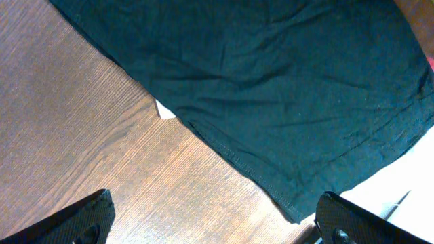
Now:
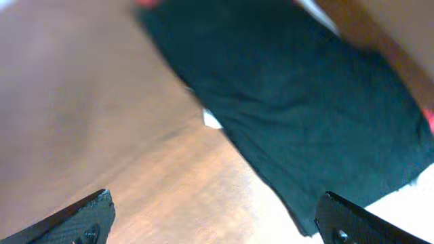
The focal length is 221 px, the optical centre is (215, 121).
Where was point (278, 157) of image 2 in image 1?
[255, 145]
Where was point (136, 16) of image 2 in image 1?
out of view
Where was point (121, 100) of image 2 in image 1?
[39, 101]
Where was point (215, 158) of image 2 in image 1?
[179, 157]
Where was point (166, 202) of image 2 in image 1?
[130, 215]
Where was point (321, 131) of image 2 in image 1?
[306, 105]
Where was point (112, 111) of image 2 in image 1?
[31, 117]
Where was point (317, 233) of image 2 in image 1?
[305, 218]
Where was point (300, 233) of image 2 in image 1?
[287, 220]
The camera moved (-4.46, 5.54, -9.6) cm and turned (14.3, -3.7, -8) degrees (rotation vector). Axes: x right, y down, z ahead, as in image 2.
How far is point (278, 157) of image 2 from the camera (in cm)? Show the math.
Same point in image 1: (255, 145)
Lens distortion: small
Corrected for the turn = (255, 145) rotated by (-14.3, 3.7, 8) degrees = (265, 211)
Parallax in y = 211 − 157 = 54 px
Pixels from centre = 211 − 121 = 90 px
Depth = (focal length × move down − pixels from centre × move ahead) ÷ parallax = (221 × 5.54 − 90 × (-9.6)) ÷ 54 = (1224.34 − (-864)) ÷ 54 = 2088.34 ÷ 54 = 38.7 cm
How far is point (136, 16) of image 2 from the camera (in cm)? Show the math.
Same point in image 1: out of view, so can't triangulate
Depth by eye ≈ 42.3 cm
